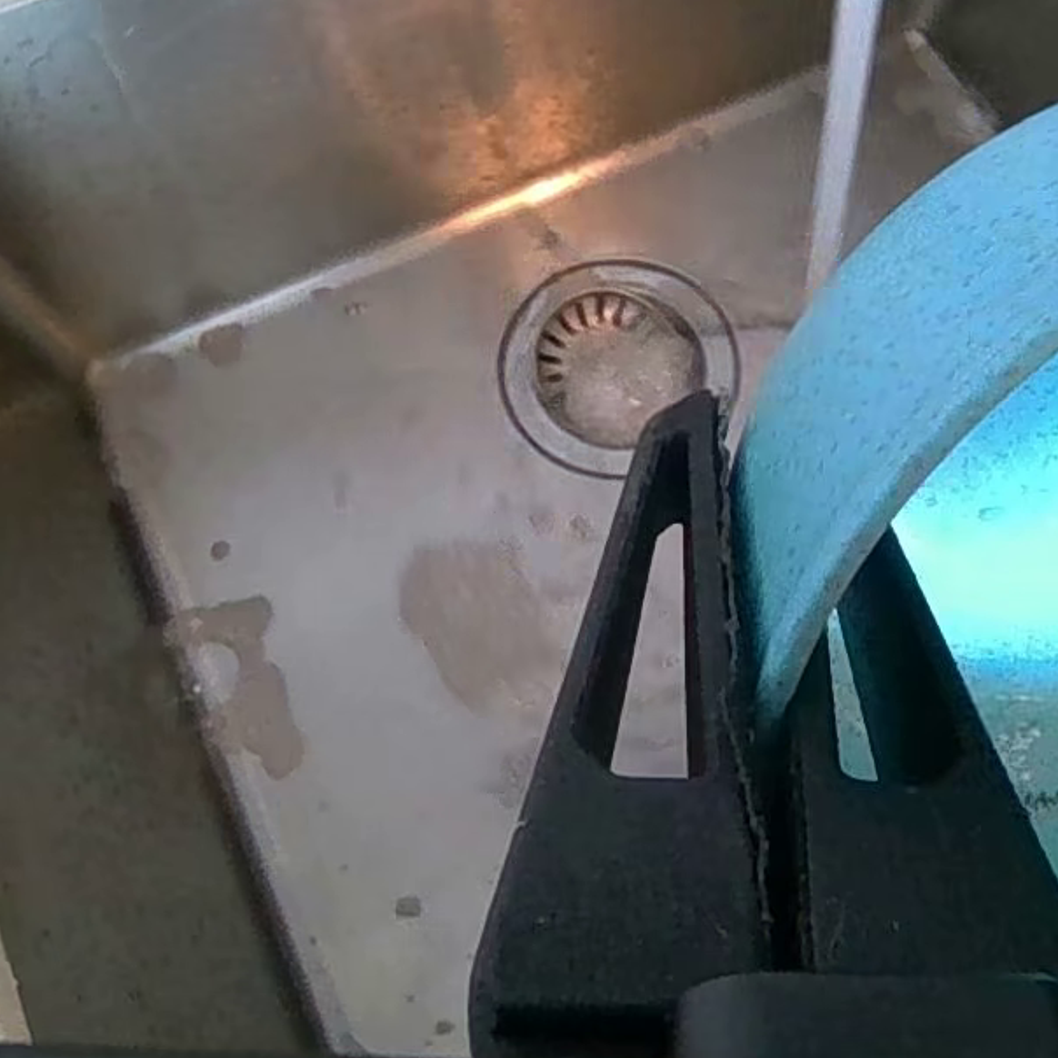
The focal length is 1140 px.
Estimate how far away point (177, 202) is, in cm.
47.2
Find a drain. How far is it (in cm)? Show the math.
Position in the image: (620, 333)
Edge pixels: (515, 425), (705, 293)
Size in the image = sqrt((705 - 515)^2 + (425 - 293)^2) = 231 px
Actual size: about 11.6 cm
Distance from the camera = focal length * actual size / size in the image = 1140 * 11.6 / 231 = 57.2 cm
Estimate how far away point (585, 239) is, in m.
0.578
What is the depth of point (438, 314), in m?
0.561
